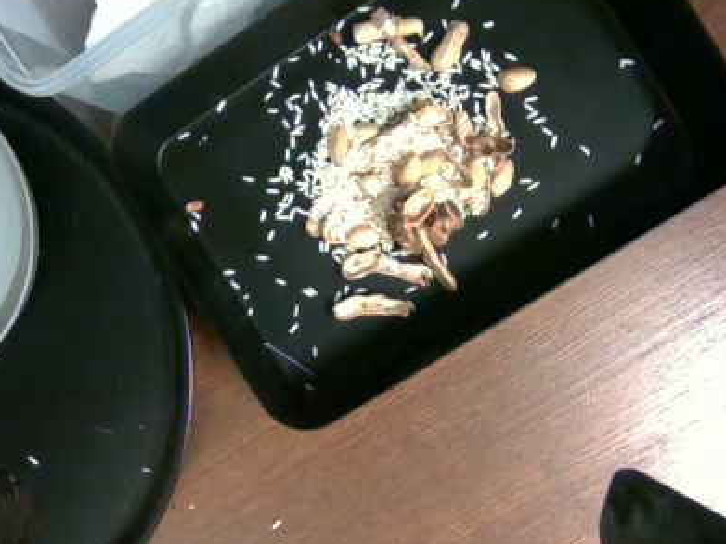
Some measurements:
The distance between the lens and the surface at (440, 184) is 32.2 centimeters.
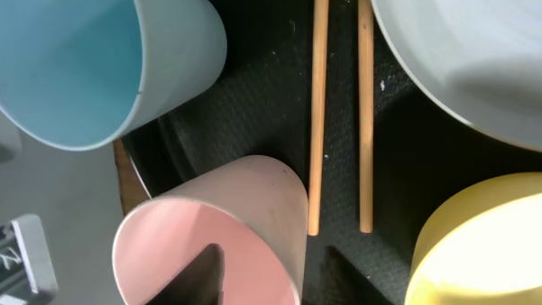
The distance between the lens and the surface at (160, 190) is 19.1 centimeters.
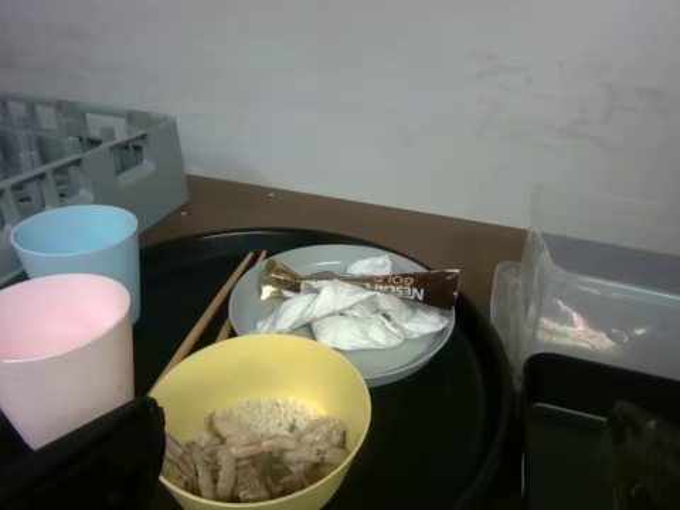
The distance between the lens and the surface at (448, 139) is 57.0 centimeters.
